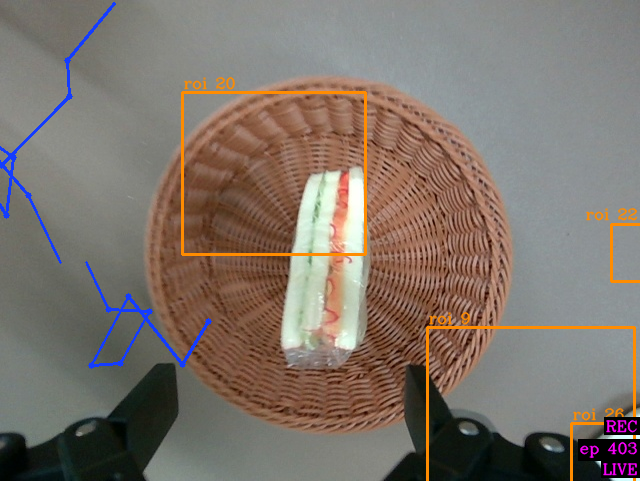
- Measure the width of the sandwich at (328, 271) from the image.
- 5.4 cm
